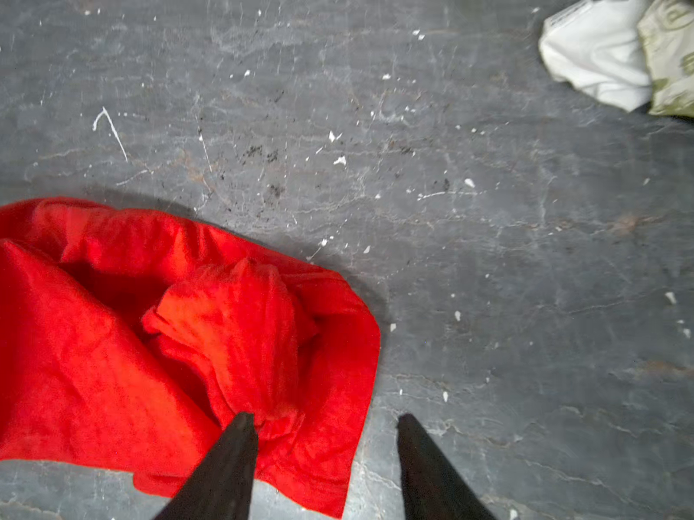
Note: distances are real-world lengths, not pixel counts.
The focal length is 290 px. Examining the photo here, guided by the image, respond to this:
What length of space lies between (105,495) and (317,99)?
356 mm

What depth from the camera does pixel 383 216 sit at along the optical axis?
0.249 metres

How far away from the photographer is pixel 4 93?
0.291 m

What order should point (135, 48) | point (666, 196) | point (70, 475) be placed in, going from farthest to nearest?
1. point (135, 48)
2. point (666, 196)
3. point (70, 475)

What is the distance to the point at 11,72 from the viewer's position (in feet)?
0.972

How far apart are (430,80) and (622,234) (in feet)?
0.636

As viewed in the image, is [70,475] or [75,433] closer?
[75,433]

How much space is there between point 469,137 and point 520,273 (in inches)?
4.57

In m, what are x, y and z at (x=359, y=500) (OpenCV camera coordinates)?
(0.008, 0.161, 0.210)

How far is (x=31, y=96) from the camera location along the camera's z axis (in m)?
0.289

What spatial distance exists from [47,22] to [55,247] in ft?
0.990

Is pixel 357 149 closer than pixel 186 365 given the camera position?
No

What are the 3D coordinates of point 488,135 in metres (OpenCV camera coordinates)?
(0.120, -0.101, 0.261)

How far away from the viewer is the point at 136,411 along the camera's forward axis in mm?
161

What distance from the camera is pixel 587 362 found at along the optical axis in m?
0.222

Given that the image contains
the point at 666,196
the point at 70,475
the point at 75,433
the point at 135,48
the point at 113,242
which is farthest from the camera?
the point at 135,48

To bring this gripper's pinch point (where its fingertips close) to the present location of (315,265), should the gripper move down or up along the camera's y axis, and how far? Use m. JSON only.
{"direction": "up", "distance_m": 0.046}

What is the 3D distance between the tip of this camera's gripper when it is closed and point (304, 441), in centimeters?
13.7

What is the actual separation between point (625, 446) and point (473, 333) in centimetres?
11.3

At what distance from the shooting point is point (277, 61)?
0.284 m

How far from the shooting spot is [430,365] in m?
0.226

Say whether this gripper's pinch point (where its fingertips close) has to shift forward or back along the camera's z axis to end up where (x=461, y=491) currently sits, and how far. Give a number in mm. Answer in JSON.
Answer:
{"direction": "back", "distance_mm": 29}

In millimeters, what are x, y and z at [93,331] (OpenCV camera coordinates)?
(-157, 41, 169)

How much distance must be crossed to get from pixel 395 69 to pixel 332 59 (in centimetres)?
6.2

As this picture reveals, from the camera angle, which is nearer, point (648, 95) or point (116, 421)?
point (116, 421)

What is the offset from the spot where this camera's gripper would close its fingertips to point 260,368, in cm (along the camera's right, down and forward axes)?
(-4.0, 0.6, 6.4)

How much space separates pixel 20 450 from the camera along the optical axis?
0.510ft
